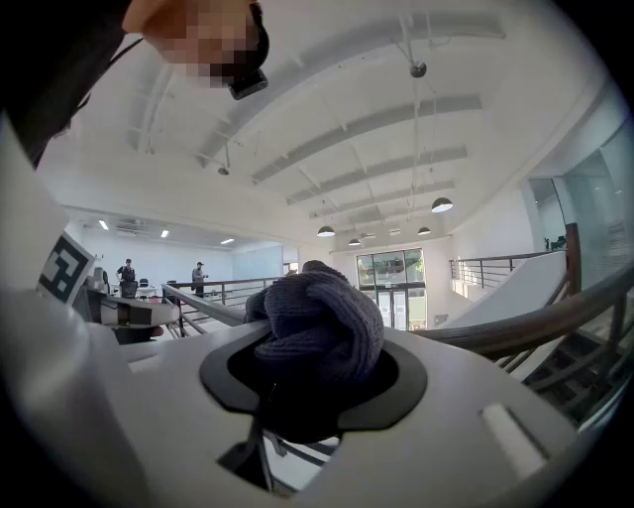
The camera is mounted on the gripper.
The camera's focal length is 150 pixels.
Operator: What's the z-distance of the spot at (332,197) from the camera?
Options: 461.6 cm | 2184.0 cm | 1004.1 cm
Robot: 461.6 cm
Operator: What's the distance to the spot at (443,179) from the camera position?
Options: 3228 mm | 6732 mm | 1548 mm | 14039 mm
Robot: 3228 mm
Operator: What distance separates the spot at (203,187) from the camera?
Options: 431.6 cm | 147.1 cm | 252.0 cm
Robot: 252.0 cm
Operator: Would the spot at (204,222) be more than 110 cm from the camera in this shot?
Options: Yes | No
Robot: Yes
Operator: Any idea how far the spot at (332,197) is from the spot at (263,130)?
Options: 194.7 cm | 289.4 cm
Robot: 289.4 cm
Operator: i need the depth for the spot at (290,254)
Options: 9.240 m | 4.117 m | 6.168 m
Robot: 6.168 m
